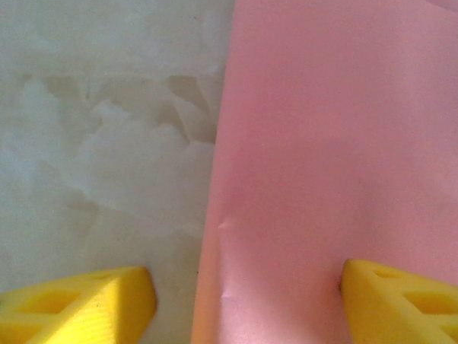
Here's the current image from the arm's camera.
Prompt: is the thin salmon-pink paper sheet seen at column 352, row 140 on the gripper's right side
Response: Yep.

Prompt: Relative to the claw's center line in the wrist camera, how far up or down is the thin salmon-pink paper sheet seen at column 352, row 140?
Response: 3.8 cm up.

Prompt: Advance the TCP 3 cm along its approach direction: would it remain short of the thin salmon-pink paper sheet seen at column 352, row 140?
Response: Nope.

